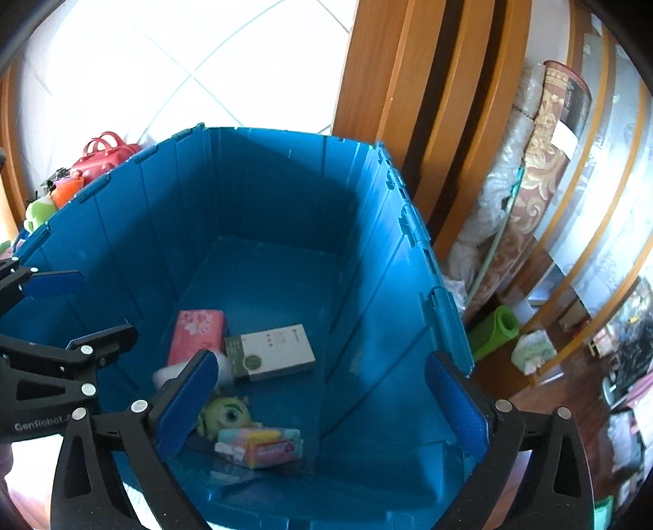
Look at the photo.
farther from viewpoint the deep blue bin at column 265, row 184 vs the white box at column 272, row 353 ... The deep blue bin
z offset the green mat roll at column 494, row 332 from the spot at pixel column 261, row 154 ... 0.330 m
depth reading for the spot at pixel column 245, row 91 ... 0.523 m
true distance the spot at pixel column 256, row 212 to the white box at column 272, row 353 ... 0.332 m
depth of the pink tissue pack at column 198, row 338 ... 0.358 m
the spot at pixel column 232, row 191 camera range ... 0.526 m
the spot at pixel column 256, row 212 observed depth ... 0.554 m
measured depth of the spot at pixel column 298, row 96 ... 0.540 m
